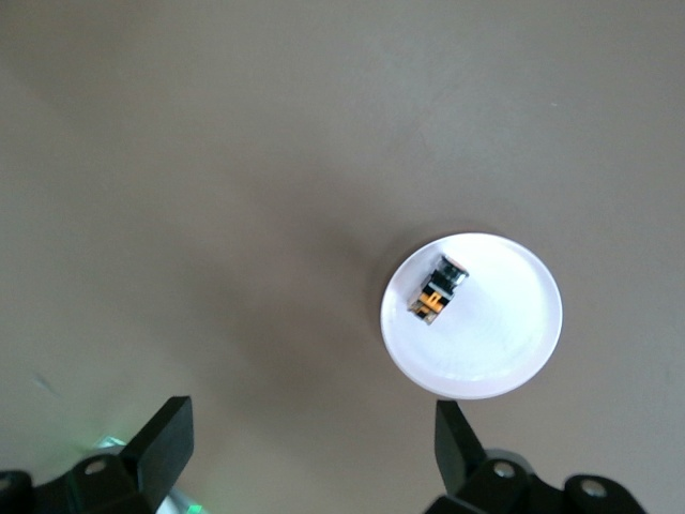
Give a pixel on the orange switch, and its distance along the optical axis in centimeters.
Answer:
(439, 290), 40.9 centimeters

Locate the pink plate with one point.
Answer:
[498,343]

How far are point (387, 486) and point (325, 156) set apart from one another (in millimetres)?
414

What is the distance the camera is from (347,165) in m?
0.433

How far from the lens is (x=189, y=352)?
517mm

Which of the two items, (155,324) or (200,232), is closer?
(200,232)

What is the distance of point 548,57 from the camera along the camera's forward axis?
1.251ft

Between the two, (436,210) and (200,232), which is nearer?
(436,210)

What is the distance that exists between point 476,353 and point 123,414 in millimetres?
469

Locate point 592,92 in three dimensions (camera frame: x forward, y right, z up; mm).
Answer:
(383, 231, 155)

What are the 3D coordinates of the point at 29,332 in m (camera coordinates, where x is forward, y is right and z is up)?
(0.545, -0.420, -0.098)

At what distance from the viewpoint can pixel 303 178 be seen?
0.442 metres

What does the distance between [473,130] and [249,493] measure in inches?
21.12

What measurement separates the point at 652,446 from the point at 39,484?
0.823m

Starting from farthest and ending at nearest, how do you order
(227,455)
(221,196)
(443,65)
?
(227,455) → (221,196) → (443,65)

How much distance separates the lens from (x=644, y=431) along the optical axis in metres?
0.456

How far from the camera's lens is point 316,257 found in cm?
46.3

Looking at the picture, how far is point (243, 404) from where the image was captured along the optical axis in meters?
0.525

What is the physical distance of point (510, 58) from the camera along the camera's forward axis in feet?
1.267
